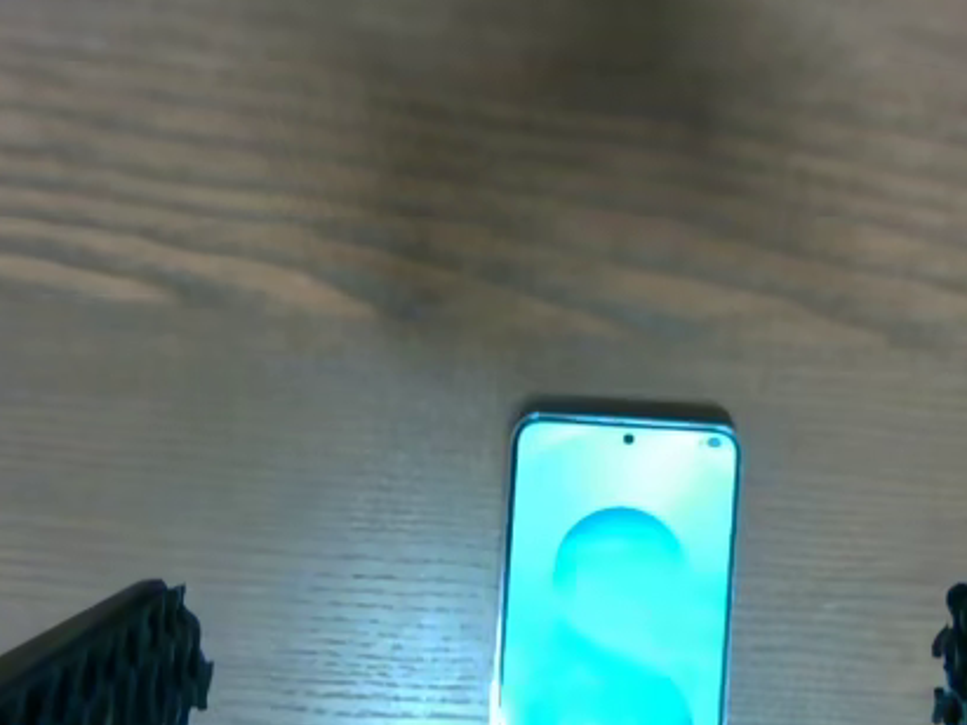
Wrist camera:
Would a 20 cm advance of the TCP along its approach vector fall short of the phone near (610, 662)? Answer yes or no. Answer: No
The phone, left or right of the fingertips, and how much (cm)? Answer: 0.9 to the right
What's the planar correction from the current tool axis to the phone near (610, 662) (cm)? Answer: 0.9 to the right, 10.9 down
